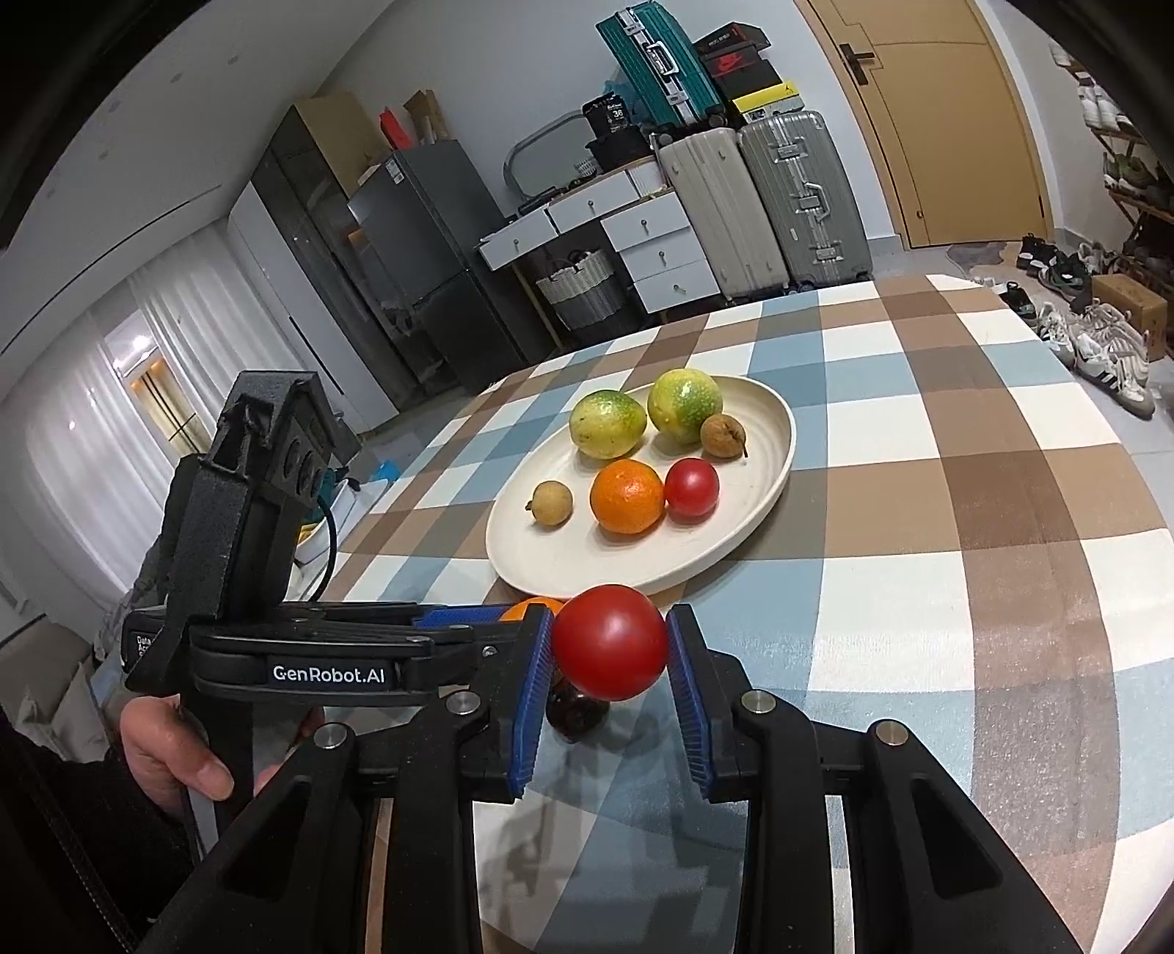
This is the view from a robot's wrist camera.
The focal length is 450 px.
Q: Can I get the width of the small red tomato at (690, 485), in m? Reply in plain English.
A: Width-wise, the small red tomato at (690, 485) comes in at 0.029 meters.
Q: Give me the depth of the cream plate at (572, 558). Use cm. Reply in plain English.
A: The camera sees the cream plate at (572, 558) at a depth of 26.2 centimeters.
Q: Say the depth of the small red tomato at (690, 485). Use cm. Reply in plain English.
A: The small red tomato at (690, 485) has a depth from the camera of 22.8 centimeters.
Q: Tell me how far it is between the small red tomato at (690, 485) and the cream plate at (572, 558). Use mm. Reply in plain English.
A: The small red tomato at (690, 485) and the cream plate at (572, 558) are 82 millimeters apart.
